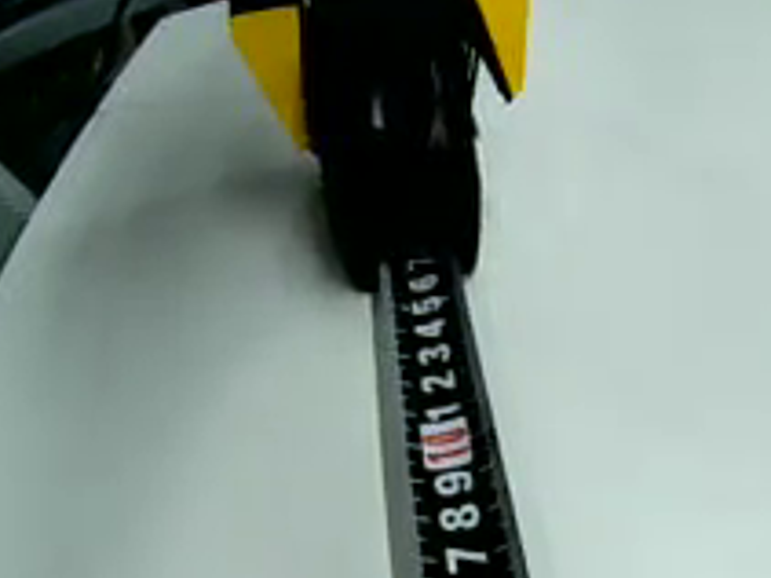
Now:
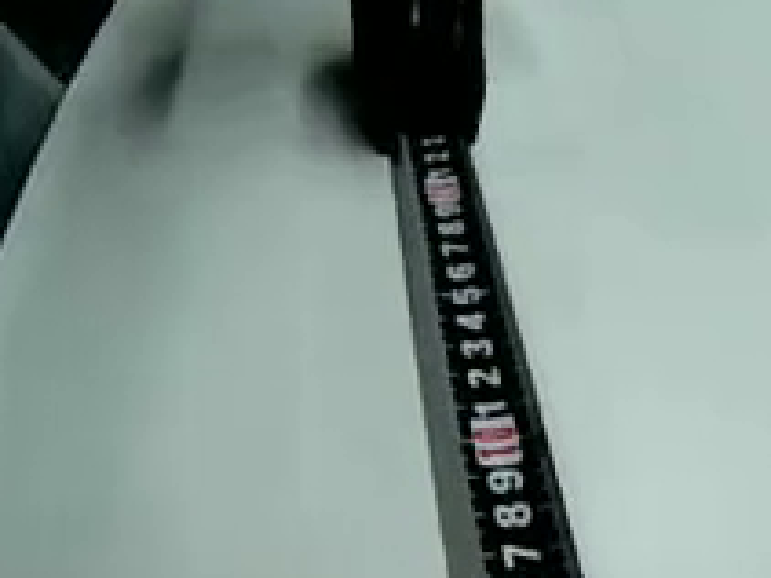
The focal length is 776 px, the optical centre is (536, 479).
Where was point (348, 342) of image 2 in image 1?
[301, 535]
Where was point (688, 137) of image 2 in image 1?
[729, 244]
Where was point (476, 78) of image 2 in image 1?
[471, 182]
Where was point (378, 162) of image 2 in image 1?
[352, 290]
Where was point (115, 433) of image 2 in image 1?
out of view
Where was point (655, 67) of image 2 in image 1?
[688, 158]
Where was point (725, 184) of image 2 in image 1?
out of view
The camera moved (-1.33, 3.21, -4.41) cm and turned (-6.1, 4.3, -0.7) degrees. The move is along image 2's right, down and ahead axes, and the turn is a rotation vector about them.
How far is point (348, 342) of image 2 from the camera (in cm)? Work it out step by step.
Match in image 1: (301, 535)
Lens distortion: too large to triangulate
Estimated depth ≈ 20.7 cm
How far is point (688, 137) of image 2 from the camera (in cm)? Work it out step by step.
Match in image 1: (729, 244)
Lens distortion: too large to triangulate
Estimated depth ≈ 26.6 cm
